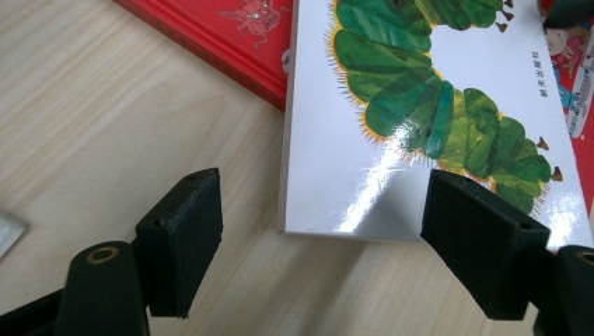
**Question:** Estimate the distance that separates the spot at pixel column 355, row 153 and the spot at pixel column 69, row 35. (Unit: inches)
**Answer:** 5.0 inches.

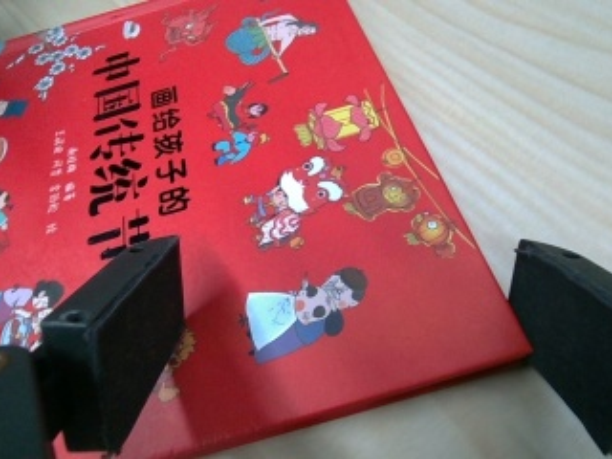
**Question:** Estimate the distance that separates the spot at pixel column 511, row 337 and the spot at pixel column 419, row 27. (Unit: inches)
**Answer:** 4.9 inches.

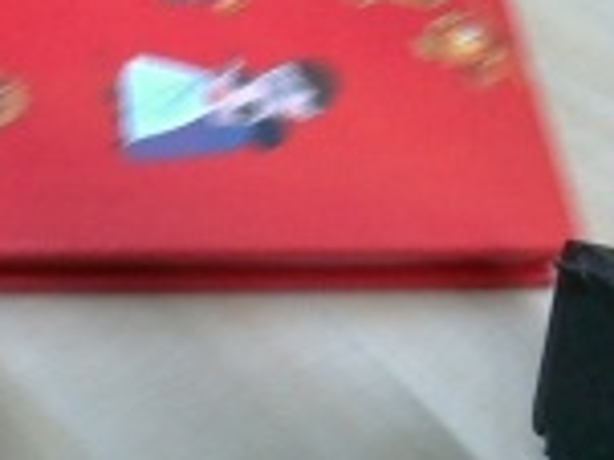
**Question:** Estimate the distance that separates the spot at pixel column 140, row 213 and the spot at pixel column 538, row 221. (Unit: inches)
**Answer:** 2.2 inches.

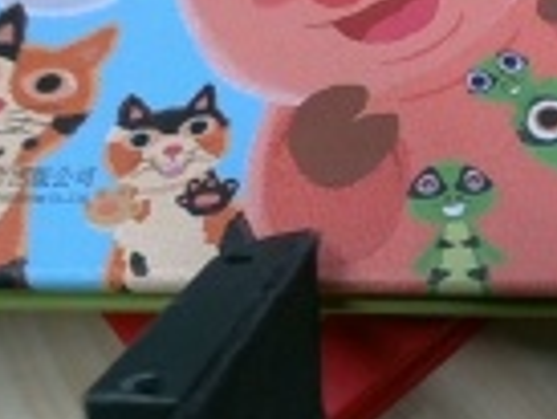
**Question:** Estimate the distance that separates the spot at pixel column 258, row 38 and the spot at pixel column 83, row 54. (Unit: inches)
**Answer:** 0.8 inches.

